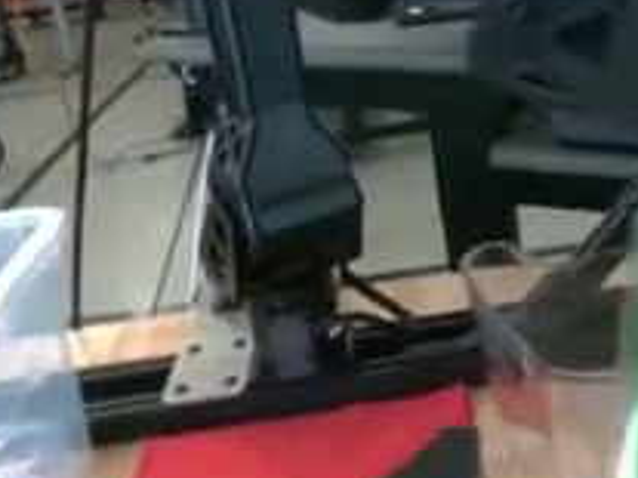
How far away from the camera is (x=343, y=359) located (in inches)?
24.71

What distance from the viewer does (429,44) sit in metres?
0.90

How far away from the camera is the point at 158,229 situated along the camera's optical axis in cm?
352.9

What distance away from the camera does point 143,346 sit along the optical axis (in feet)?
2.39

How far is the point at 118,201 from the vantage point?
3892 mm

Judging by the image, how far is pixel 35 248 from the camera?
0.54 m

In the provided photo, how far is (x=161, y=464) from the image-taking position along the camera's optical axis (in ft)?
1.93

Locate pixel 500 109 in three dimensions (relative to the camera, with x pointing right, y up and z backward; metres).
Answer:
(0.157, 0.110, -0.844)

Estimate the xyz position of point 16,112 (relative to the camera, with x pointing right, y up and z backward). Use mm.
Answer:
(-1358, 576, -5021)

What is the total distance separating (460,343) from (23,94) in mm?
4921

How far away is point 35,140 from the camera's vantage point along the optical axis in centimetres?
460.9

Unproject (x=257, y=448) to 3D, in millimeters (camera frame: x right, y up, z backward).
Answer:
(-33, -121, -587)

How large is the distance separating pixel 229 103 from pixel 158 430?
0.658ft

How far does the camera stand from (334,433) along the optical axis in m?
0.58

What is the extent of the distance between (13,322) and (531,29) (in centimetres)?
37.9
